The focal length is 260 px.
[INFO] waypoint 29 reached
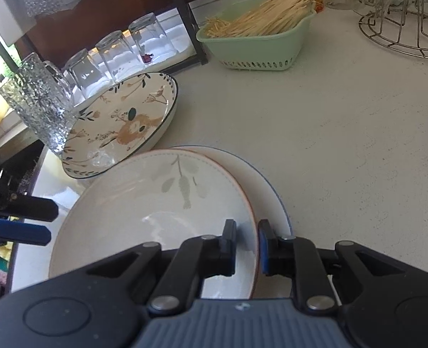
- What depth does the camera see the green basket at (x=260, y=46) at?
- 0.262m
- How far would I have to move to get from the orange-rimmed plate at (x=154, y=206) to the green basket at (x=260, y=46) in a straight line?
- 0.200m
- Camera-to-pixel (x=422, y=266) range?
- 0.131m
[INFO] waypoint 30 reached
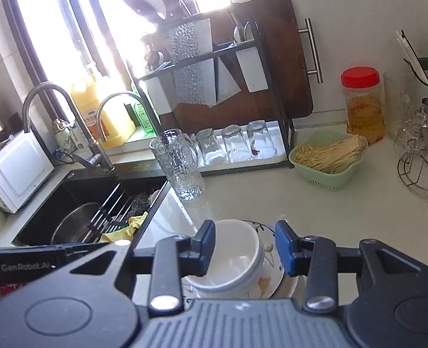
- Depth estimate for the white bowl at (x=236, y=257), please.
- 0.414m
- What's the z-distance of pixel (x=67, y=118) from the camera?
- 1.156m
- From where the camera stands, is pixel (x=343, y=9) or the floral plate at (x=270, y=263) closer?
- The floral plate at (x=270, y=263)
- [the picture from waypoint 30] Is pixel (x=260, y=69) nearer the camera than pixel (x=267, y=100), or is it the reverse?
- Pixel (x=260, y=69)
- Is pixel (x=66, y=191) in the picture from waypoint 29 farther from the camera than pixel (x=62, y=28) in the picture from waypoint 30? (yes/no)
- No
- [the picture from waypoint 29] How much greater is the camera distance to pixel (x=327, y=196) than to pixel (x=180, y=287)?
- 0.127m
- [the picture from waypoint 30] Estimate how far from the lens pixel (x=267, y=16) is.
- 0.507m
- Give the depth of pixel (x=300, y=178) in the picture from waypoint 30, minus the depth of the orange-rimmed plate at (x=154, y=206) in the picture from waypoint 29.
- 0.334m
